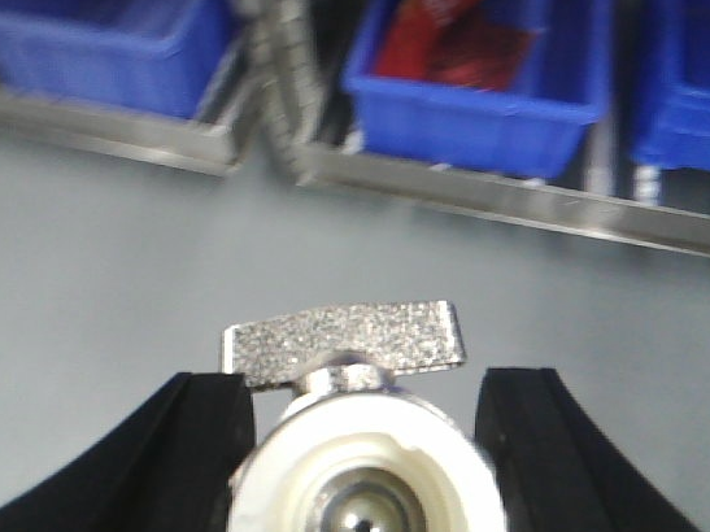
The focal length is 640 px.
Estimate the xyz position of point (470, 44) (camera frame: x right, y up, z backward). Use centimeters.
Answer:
(19.5, 37.5, -107.5)

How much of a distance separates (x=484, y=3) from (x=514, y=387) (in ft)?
3.799

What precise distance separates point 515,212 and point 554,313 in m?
0.181

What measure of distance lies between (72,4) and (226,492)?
1.282m

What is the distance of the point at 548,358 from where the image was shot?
107.6 centimetres

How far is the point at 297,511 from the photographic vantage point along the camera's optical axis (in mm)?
103

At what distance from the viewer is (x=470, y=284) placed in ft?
3.629

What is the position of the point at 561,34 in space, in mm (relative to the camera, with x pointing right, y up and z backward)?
(368, 414, -1136)

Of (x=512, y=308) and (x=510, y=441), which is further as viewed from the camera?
(x=512, y=308)

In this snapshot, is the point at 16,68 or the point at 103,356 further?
the point at 103,356

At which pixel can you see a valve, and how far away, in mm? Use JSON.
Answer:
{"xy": [366, 505], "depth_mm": 108}

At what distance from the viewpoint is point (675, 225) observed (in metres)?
1.028

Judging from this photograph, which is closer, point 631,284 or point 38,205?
point 631,284

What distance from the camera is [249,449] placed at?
0.115 metres

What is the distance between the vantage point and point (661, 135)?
991 millimetres

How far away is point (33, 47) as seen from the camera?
0.974m

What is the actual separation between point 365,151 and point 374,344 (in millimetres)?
943

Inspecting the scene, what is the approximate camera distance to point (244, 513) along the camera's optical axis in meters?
0.102
